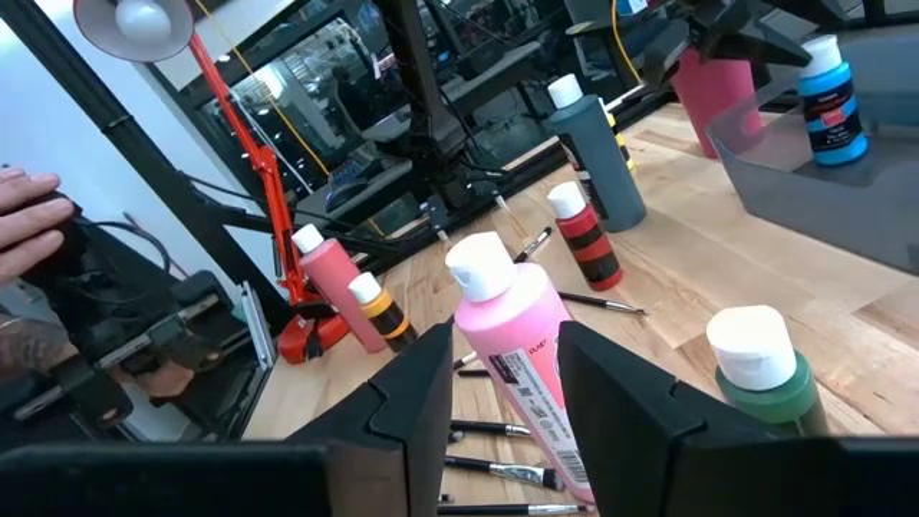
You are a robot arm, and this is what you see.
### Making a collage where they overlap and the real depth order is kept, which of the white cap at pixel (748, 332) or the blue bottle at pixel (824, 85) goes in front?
the white cap

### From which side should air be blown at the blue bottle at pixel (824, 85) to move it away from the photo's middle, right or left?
left

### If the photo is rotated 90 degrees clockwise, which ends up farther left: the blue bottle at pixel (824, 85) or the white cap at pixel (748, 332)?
the white cap

